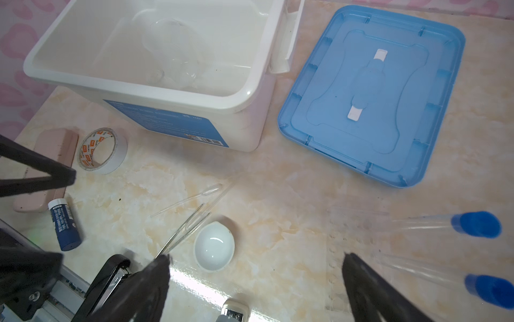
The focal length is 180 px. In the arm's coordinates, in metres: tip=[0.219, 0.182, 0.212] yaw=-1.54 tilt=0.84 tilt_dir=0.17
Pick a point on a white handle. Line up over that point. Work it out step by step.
White handle: pixel (282, 52)
Where the gripper would land: (274, 245)
Offset right in the image ≈ 0.026 m
Offset up in the image ≈ 0.183 m
Image right, in the arm's axes = (cos(yaw), sin(yaw)) = (cos(-1.54), sin(-1.54)) = (0.031, -1.000)
Image up, in the arm's axes = (-sin(yaw), cos(yaw)) = (1.000, 0.031)
Move = offset right * image right + offset up * image up = 0.026 * (0.031, -1.000) + 0.183 * (1.000, 0.031) = (0.184, -0.020) m
New position = tip + move = (0.219, 0.182) + (0.184, -0.020) = (0.403, 0.162) m
Distance to move = sqrt(0.184^2 + (-0.020)^2) = 0.185 m
Lined up before the move (within 0.02 m)? 0.185 >= 0.02, so no
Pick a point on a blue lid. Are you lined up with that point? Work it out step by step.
Blue lid: pixel (365, 106)
Where the gripper would land: (274, 245)
Offset right in the image ≈ 0.175 m
Offset up in the image ≈ 0.216 m
Image right, in the arm's axes = (cos(yaw), sin(yaw)) = (cos(-1.54), sin(-1.54)) = (0.031, -1.000)
Image up, in the arm's axes = (-sin(yaw), cos(yaw)) = (1.000, 0.031)
Move = offset right * image right + offset up * image up = 0.175 * (0.031, -1.000) + 0.216 * (1.000, 0.031) = (0.221, -0.168) m
New position = tip + move = (0.219, 0.182) + (0.221, -0.168) = (0.440, 0.014) m
Distance to move = sqrt(0.221^2 + (-0.168)^2) = 0.278 m
Lined up (within 0.02 m)? 0.278 >= 0.02, so no
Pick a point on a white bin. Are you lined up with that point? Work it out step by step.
White bin: pixel (234, 37)
Where the gripper would land: (274, 245)
Offset right in the image ≈ -0.058 m
Offset up in the image ≈ 0.351 m
Image right, in the arm's axes = (cos(yaw), sin(yaw)) = (cos(-1.54), sin(-1.54)) = (0.031, -1.000)
Image up, in the arm's axes = (-sin(yaw), cos(yaw)) = (1.000, 0.031)
Move = offset right * image right + offset up * image up = -0.058 * (0.031, -1.000) + 0.351 * (1.000, 0.031) = (0.349, 0.069) m
New position = tip + move = (0.219, 0.182) + (0.349, 0.069) = (0.568, 0.251) m
Distance to move = sqrt(0.349^2 + 0.069^2) = 0.356 m
Lined up (within 0.02 m)? 0.356 >= 0.02, so no
